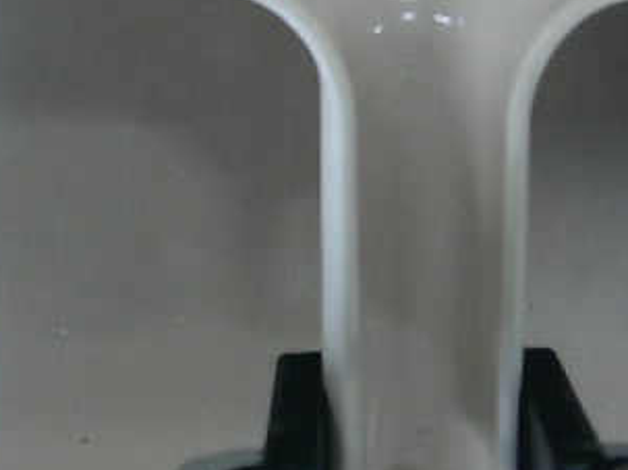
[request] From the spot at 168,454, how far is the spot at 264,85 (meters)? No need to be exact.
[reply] 0.10 m
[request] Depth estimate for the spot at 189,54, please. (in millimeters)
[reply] 209 mm
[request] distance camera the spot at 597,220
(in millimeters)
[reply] 228 mm
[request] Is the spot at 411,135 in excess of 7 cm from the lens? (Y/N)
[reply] Y
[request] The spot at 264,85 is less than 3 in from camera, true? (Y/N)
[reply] N
